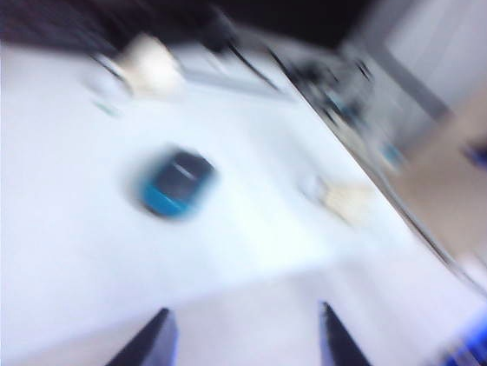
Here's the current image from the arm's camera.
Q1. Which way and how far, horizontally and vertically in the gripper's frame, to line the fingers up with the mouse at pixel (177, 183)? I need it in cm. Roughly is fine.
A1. left 9 centimeters; down 11 centimeters

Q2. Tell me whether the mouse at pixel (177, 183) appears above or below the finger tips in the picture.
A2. above

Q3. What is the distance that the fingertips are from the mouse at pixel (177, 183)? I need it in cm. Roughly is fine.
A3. around 27 centimeters

